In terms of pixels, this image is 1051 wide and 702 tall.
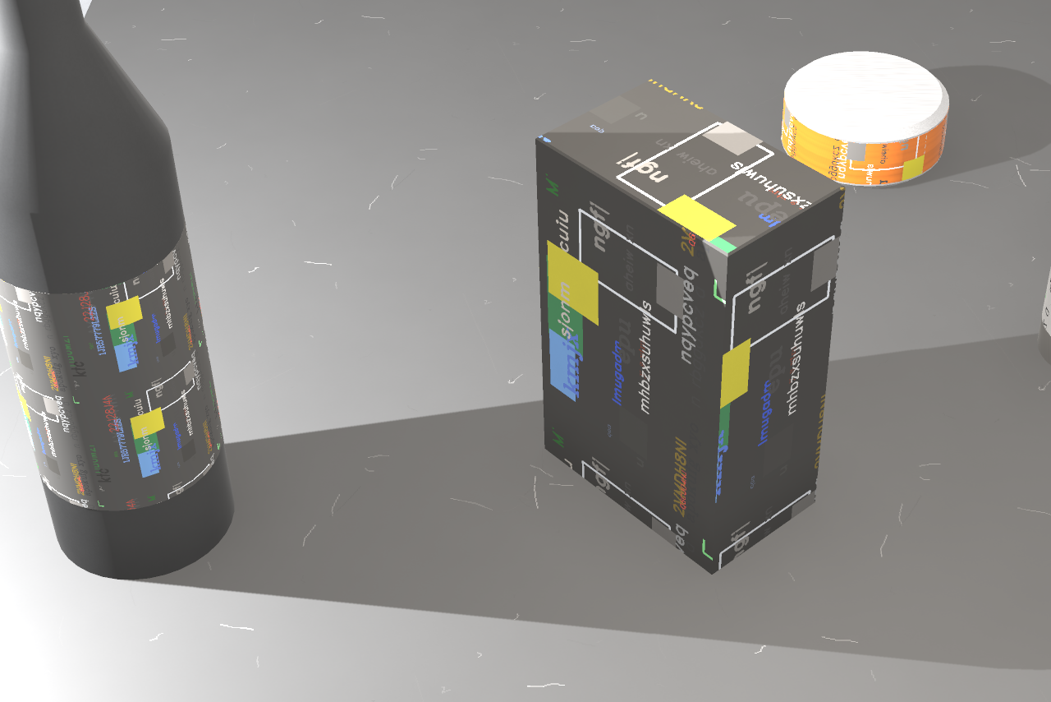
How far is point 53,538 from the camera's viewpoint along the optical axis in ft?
2.640

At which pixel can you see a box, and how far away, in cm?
(686, 317), 70.9 cm

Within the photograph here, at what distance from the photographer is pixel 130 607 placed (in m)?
0.773

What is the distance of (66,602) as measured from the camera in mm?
776

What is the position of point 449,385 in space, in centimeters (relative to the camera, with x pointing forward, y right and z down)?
(87.3, -3.5, 1.6)

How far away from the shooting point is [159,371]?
0.726m

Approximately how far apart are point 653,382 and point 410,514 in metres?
0.131

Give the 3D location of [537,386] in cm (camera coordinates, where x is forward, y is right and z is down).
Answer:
(87.0, 0.5, 1.6)

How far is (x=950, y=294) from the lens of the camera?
0.913 meters

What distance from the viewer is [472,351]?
89.1 centimetres

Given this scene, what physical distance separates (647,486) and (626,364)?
0.194 feet

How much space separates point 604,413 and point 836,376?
0.458 ft

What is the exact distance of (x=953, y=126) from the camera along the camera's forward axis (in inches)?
40.31

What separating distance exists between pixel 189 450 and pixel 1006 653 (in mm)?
331

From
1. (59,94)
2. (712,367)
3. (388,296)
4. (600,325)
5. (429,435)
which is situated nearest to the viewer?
(59,94)

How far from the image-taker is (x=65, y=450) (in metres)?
0.742

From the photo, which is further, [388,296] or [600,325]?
[388,296]

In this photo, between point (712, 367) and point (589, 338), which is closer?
point (712, 367)
